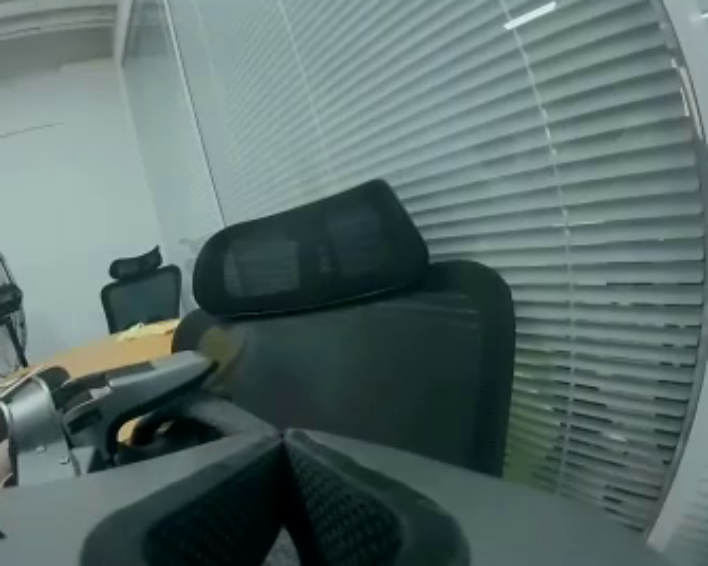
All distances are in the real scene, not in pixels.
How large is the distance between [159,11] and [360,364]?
145.9cm

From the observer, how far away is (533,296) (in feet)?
1.338

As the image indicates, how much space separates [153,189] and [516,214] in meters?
1.924

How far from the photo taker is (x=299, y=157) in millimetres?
638

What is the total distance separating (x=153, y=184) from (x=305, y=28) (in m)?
1.556

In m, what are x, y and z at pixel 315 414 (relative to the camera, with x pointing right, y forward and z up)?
(-0.046, 0.404, -0.175)

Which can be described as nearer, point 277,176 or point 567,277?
point 567,277

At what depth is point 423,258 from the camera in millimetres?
394

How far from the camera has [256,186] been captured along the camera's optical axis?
78.9cm

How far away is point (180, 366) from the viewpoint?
19.1 cm

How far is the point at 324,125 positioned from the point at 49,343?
214.5cm

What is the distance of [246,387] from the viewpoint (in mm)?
444

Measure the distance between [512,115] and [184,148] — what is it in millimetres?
1147

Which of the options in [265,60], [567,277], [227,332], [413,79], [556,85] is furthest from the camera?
[265,60]

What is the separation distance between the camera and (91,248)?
1.574 meters

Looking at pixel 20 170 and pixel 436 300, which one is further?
pixel 20 170

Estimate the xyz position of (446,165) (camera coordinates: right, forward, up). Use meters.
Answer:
(0.133, 0.432, 0.161)

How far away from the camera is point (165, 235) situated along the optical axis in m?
1.686

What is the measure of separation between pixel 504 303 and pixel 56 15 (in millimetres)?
2622

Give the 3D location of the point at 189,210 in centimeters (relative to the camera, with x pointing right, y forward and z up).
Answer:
(-69.8, 122.3, 31.5)

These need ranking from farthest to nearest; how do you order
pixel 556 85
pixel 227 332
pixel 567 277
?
pixel 227 332 → pixel 567 277 → pixel 556 85

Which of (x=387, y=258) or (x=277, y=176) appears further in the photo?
(x=277, y=176)

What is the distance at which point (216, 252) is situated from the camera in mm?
485
